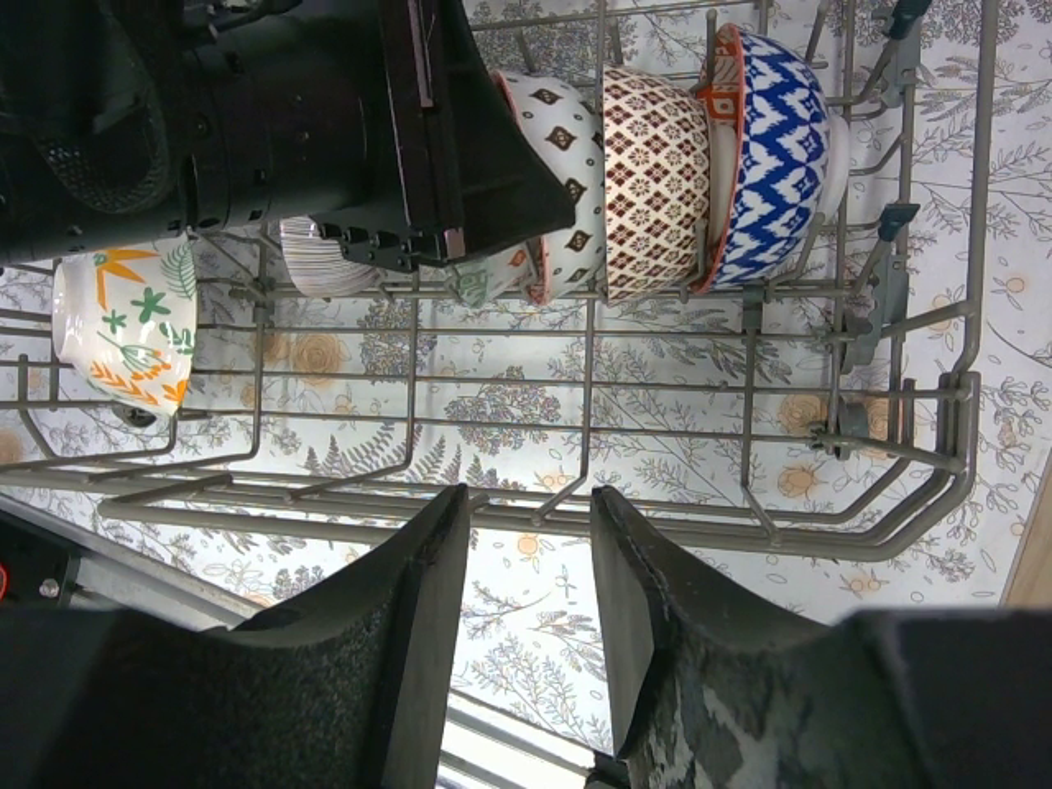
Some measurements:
Q: The brown patterned bowl near column 655, row 124 length in mm? A rough figure will do. Reply in plain English.
A: About 92 millimeters.
Q: How far apart are the floral bowl near column 122, row 303 and the brown patterned bowl near column 655, row 124 in real space, point to point in mm? A rough figure will do. Reply in plain English.
A: I'd say 287 millimeters.
Q: Out of the floral bowl near column 122, row 303 and the brown patterned bowl near column 655, row 124, which is closer in? Reply in plain English.
A: That would be the brown patterned bowl.
